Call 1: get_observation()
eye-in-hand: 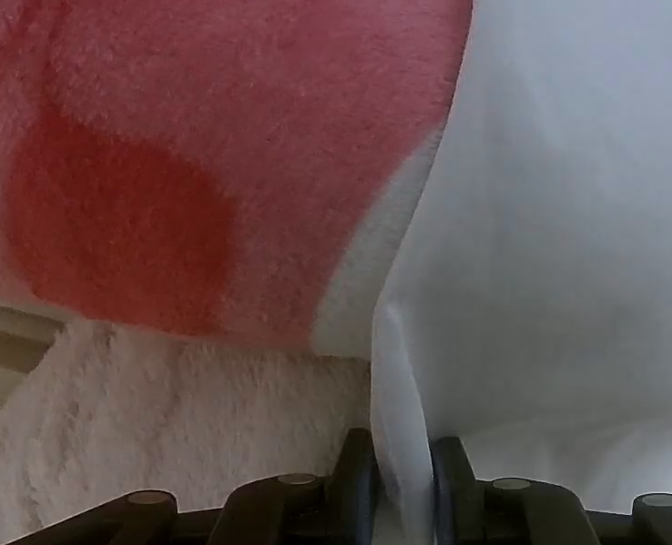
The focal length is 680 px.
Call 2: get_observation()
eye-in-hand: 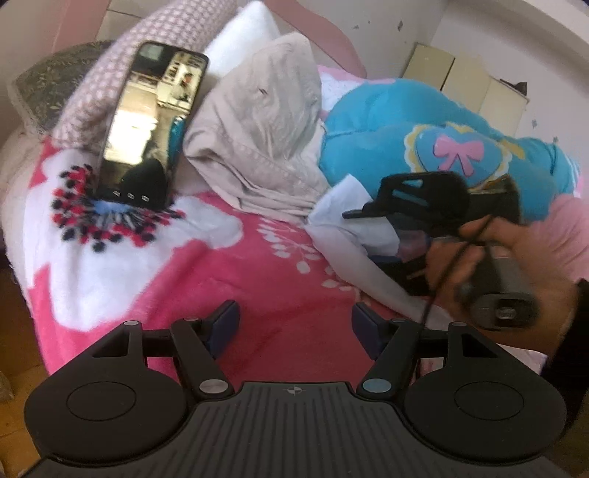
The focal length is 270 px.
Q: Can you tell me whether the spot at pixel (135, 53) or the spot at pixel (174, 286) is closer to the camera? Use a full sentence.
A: Out of the spot at pixel (135, 53) and the spot at pixel (174, 286), closest to the camera is the spot at pixel (174, 286).
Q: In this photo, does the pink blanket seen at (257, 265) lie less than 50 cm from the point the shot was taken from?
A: yes
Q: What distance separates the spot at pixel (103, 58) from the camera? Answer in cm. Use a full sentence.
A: The spot at pixel (103, 58) appears at a camera distance of 18.6 cm.
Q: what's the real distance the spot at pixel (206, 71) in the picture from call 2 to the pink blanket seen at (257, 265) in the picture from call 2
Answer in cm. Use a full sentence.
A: The distance from the spot at pixel (206, 71) in the picture from call 2 to the pink blanket seen at (257, 265) in the picture from call 2 is 19.7 cm.
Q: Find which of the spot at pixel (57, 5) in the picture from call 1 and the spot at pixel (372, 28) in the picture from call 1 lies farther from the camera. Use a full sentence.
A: Looking at the spot at pixel (57, 5) in the picture from call 1 and the spot at pixel (372, 28) in the picture from call 1, the one further back is the spot at pixel (372, 28) in the picture from call 1.
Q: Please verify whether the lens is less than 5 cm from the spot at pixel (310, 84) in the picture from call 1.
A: no
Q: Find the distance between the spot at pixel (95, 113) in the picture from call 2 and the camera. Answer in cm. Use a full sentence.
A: The spot at pixel (95, 113) in the picture from call 2 lies at roughly 18.8 cm from the camera.
